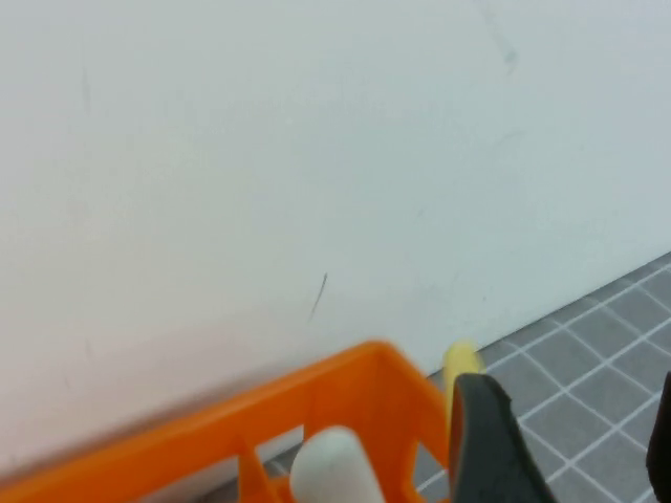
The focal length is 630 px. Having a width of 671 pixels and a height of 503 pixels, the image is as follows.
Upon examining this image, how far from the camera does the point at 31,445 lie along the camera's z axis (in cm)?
28.2

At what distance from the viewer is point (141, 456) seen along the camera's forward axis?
22.7cm

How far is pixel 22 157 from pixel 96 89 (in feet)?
0.114

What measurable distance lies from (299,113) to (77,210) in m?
0.101

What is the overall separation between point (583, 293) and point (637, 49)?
0.222 metres

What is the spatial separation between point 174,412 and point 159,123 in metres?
0.154

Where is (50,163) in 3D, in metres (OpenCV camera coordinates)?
(-0.100, -0.034, 0.226)

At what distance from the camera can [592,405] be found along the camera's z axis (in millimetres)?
448

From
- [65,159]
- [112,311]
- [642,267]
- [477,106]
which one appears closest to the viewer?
[65,159]

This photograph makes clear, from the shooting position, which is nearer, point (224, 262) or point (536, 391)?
point (224, 262)

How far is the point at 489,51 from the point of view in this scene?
327 millimetres

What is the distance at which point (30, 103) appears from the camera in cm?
21.3

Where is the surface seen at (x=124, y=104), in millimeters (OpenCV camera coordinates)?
(-75, -56, 231)

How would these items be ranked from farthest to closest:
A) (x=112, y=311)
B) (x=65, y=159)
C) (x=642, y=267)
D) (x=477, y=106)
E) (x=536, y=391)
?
(x=642, y=267)
(x=536, y=391)
(x=477, y=106)
(x=112, y=311)
(x=65, y=159)

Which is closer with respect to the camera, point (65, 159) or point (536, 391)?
point (65, 159)

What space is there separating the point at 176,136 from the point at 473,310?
0.276 m

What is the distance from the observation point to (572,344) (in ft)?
1.650

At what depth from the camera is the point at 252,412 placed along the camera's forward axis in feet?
0.814

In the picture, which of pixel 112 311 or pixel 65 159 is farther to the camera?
pixel 112 311

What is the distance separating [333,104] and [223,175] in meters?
0.060

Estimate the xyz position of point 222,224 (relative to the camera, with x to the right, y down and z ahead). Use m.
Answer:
(-0.049, -0.016, 0.284)

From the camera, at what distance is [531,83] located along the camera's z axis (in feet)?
1.182

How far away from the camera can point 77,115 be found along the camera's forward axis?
0.732 feet
